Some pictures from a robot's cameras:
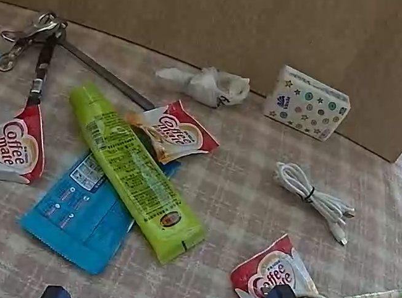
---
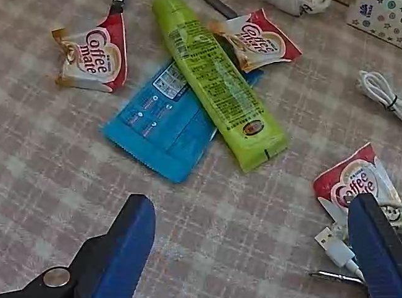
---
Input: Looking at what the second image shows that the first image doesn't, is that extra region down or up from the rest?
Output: down
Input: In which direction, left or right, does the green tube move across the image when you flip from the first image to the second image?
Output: right
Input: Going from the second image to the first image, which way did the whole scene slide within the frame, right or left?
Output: left
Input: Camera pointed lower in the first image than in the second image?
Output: no
